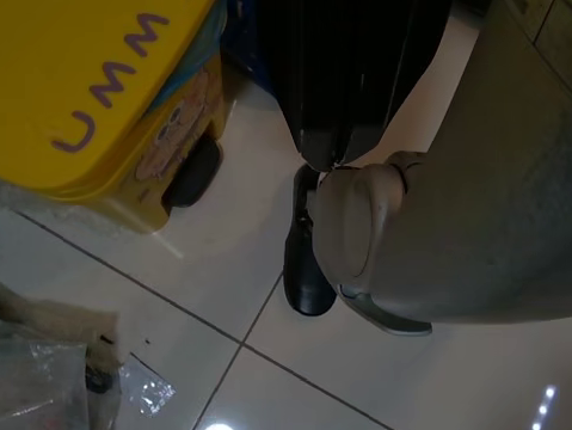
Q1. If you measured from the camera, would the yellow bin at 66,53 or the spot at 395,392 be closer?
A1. yellow bin at 66,53

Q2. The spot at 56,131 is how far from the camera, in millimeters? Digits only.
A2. 354

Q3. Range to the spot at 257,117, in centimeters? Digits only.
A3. 67.2

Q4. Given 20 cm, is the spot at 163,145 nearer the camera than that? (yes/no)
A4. No

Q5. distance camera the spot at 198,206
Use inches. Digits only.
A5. 25.5

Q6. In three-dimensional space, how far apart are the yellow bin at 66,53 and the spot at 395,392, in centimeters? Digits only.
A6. 53.2

